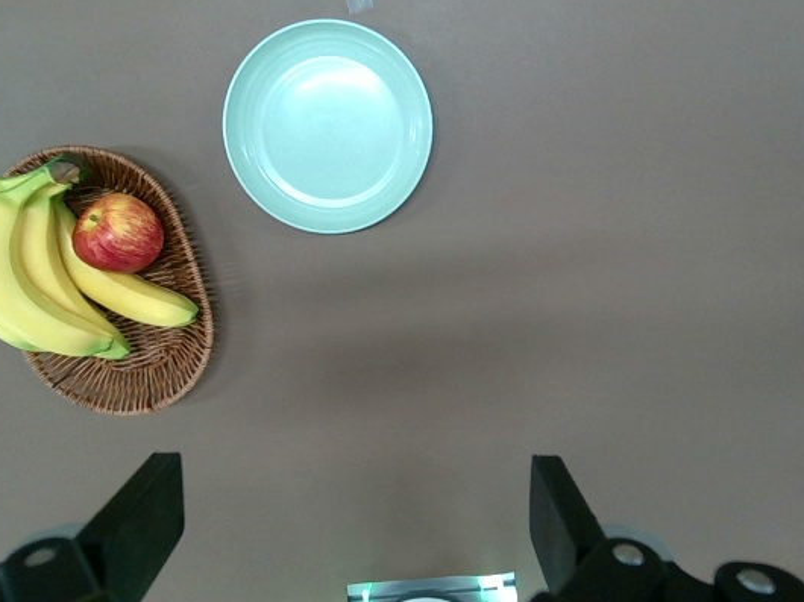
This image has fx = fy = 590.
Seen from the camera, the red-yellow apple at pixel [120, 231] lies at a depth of 52.3 centimeters.
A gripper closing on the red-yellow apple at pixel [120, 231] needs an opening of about 7.3 centimeters.
